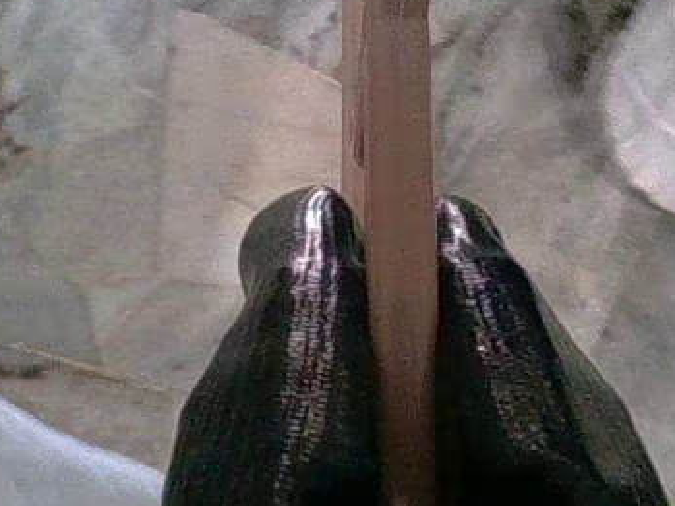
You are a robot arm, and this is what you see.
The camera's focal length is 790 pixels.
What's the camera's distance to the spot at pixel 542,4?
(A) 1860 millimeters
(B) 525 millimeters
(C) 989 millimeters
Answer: C
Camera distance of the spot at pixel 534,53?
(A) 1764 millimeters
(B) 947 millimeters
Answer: B
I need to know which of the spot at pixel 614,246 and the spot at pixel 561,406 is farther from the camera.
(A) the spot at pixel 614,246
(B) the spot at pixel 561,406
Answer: A
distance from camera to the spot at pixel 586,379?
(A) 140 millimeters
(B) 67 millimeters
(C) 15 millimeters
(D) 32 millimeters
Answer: B
